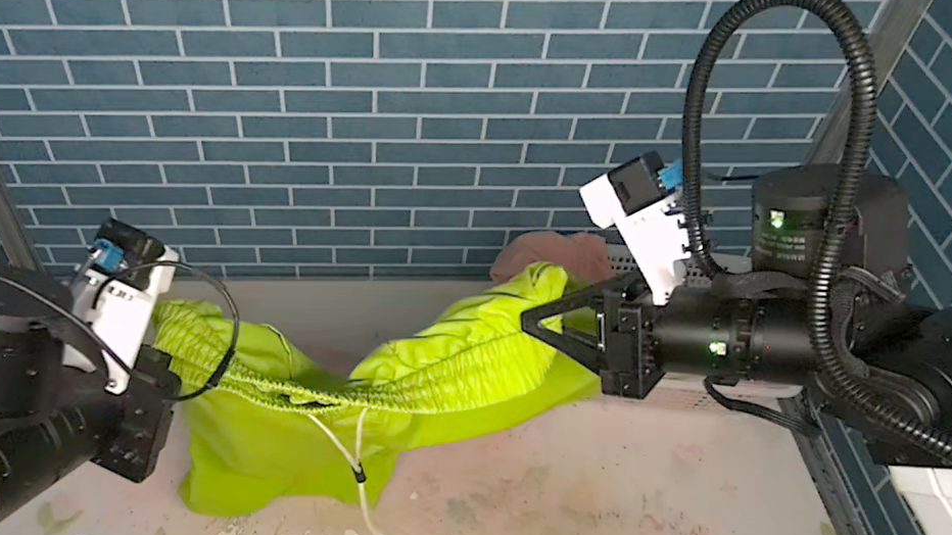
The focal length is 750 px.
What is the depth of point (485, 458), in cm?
104.4
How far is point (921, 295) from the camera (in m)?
0.90
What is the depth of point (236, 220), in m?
1.20
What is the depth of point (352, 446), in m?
0.63
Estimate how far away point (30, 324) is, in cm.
32.8
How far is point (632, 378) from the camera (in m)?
0.47
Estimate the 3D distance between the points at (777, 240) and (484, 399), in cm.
22.4
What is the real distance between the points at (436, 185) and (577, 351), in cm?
64.9
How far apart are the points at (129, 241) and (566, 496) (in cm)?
74.8
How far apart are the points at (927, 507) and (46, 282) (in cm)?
46.1
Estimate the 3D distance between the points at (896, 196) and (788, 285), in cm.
6.5
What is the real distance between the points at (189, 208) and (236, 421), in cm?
58.6
